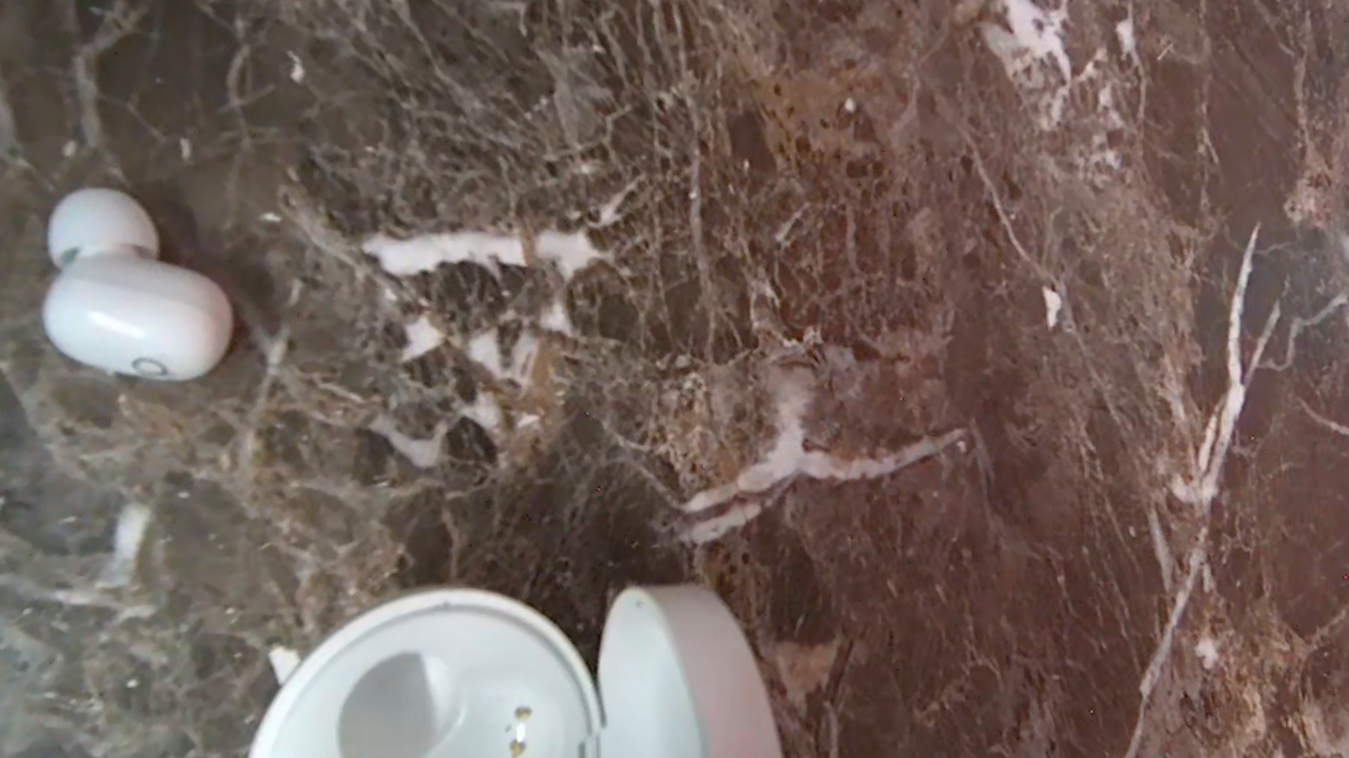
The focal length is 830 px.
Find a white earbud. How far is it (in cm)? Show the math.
Location: (136, 314)
Endpoints: (135, 375), (143, 208)
Apparent size = sqrt((143 - 135)^2 + (375 - 208)^2) = 167 px
Actual size ≈ 2.3 cm
Depth = focal length * actual size / apparent size = 830 * 2.3 / 167 = 11.4 cm
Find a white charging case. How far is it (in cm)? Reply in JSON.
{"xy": [441, 726], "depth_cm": 10.1}
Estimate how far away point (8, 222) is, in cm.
11.8
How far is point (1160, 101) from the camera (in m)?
0.230
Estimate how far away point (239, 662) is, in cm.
12.8
